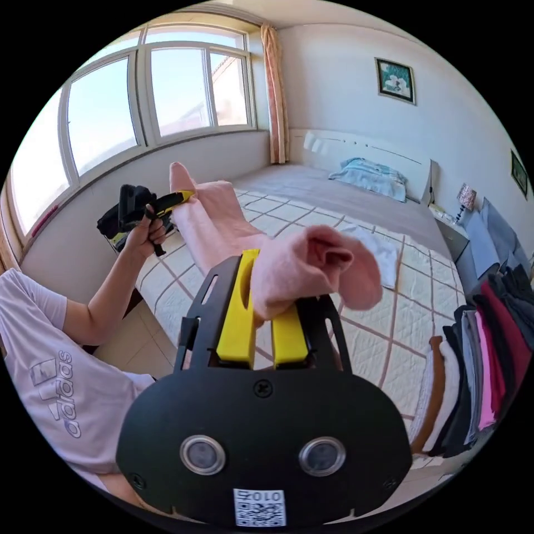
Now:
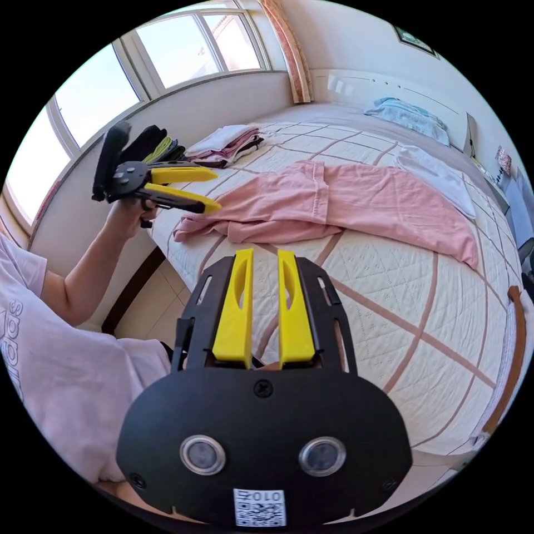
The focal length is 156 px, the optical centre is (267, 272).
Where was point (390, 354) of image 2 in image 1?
hidden
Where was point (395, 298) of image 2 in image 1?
hidden
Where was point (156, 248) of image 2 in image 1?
[135, 288]
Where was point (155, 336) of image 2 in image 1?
[130, 370]
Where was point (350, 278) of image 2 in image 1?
[264, 346]
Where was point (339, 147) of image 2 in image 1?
[288, 232]
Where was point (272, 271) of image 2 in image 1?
hidden
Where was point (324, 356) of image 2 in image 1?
on the gripper
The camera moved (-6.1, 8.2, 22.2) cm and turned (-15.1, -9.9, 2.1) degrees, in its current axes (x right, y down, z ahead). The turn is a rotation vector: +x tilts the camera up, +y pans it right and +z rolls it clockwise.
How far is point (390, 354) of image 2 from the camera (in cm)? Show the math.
Match in image 1: hidden, so can't triangulate
Estimated depth ≈ 16.7 cm
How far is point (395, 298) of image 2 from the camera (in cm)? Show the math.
Match in image 1: hidden, so can't triangulate
Estimated depth ≈ 19.6 cm
